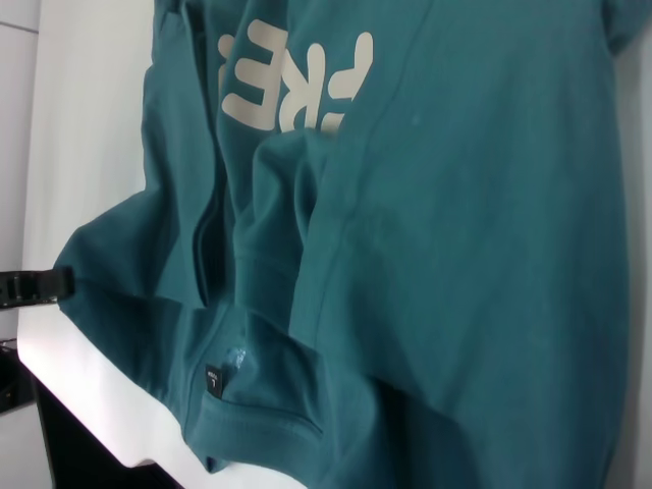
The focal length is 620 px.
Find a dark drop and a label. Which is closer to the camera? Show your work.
Dark drop: pixel (91, 469), depth ≈ 67.3 cm
Label: pixel (213, 381), depth ≈ 31.1 cm
Comparison: 31.1 < 67.3
Answer: label
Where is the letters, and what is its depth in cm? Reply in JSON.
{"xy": [295, 80], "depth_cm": 31.9}
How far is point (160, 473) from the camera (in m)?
0.448
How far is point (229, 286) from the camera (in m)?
0.361
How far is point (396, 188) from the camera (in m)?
0.245
